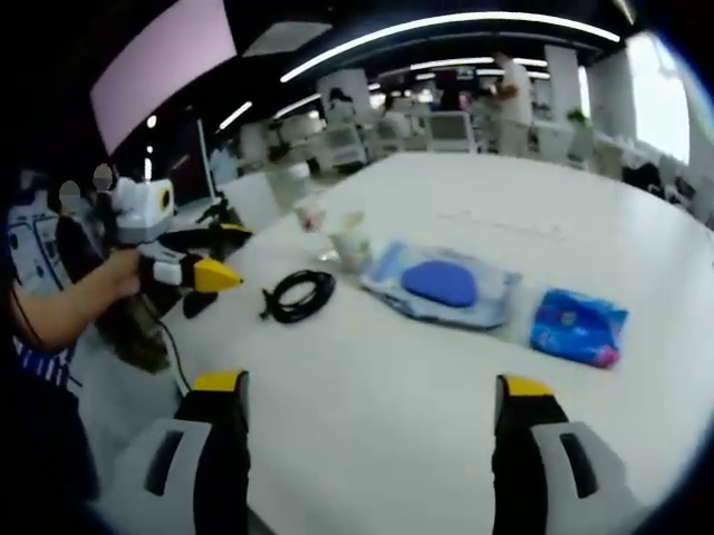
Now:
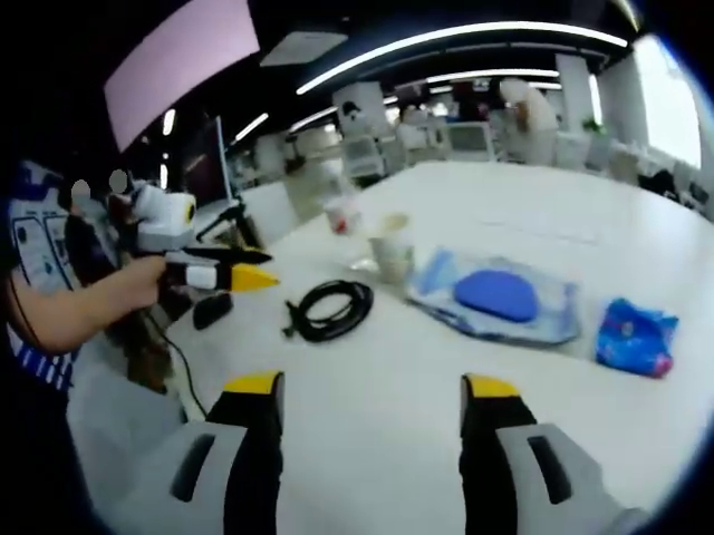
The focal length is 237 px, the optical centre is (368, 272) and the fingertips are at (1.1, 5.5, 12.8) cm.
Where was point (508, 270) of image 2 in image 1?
[454, 261]
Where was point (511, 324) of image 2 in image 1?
[448, 309]
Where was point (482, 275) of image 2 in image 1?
[429, 266]
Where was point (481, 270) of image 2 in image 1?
[429, 261]
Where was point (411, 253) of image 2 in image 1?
[366, 246]
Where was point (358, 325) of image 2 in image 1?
[322, 308]
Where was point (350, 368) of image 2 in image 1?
[313, 345]
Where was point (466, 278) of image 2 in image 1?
[415, 268]
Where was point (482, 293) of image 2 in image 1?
[426, 281]
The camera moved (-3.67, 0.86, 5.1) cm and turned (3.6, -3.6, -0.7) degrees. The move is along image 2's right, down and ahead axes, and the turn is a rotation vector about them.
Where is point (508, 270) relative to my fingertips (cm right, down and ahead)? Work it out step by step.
In image 1: (454, 261)
Lens distortion: too large to triangulate
Depth by eye ~ 27.4 cm
Right of the camera ~ 18.4 cm
Down from the camera ~ -0.2 cm
Offset = (right, down, depth) - fingertips = (18.4, -0.2, 27.4) - (1.1, 5.5, 12.8) = (17.3, -5.7, 14.6) cm
Would the fingertips close on that exact spot? no
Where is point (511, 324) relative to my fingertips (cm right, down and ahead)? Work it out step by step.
In image 1: (448, 309)
Lens distortion: too large to triangulate
Depth by eye ~ 21.6 cm
Right of the camera ~ 15.3 cm
Down from the camera ~ 5.7 cm
Offset = (right, down, depth) - fingertips = (15.3, 5.7, 21.6) - (1.1, 5.5, 12.8) = (14.2, 0.2, 8.8) cm
Would the fingertips close on that exact spot? no
